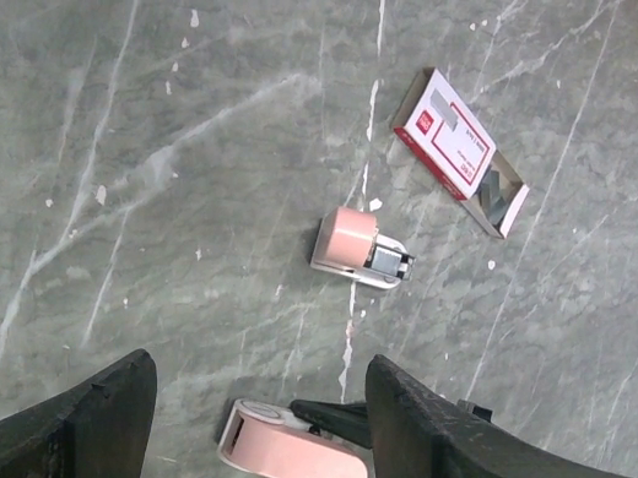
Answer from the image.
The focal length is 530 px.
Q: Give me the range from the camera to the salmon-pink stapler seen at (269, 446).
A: 9.4 inches
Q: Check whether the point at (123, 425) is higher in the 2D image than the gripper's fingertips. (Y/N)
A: N
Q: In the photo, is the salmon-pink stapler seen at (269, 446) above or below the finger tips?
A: below
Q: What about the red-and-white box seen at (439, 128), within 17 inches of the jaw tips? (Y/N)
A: Y
